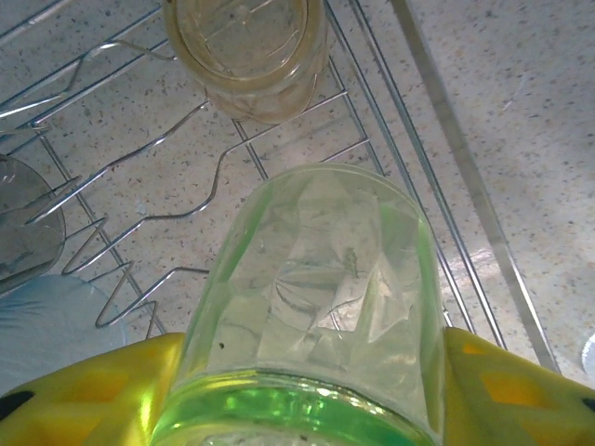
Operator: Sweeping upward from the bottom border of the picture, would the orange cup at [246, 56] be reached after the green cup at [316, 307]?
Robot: yes
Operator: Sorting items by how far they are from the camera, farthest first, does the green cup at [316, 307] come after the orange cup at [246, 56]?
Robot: yes
